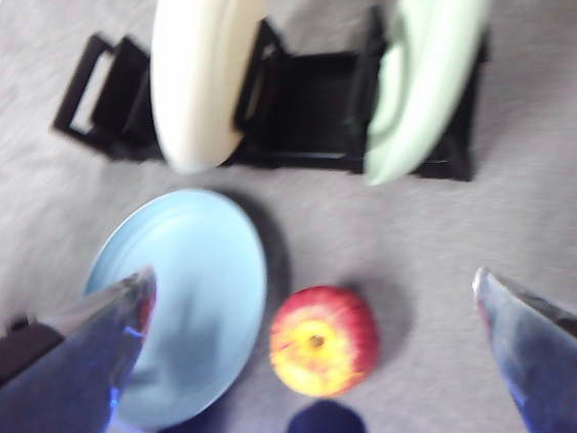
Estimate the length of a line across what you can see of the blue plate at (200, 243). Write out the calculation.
Real size ≈ 19.3 cm
Opposite edges: (155, 199), (208, 404)
Size in pixels = sqrt((208 - 155)^2 + (404 - 199)^2) = 212 px
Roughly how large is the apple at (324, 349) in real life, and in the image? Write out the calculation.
Real size ≈ 7.1 cm
Opposite edges: (324, 286), (324, 396)
Size in pixels = 396 - 286 = 110 px
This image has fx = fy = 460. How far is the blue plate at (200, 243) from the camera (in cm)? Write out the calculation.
Depth = focal length * real size / size in pixels = 460 * 19.3 / 212 = 41.9 cm
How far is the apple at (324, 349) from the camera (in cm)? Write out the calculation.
Depth = focal length * real size / size in pixels = 460 * 7.1 / 110 = 29.7 cm
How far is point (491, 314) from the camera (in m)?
0.12
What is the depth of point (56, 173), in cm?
56.5
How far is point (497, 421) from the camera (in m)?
0.29
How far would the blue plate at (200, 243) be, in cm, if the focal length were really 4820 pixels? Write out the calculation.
Depth = focal length * real size / size in pixels = 4820 * 19.3 / 212 = 438.8 cm
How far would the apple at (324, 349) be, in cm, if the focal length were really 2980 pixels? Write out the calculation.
Depth = focal length * real size / size in pixels = 2980 * 7.1 / 110 = 192.3 cm
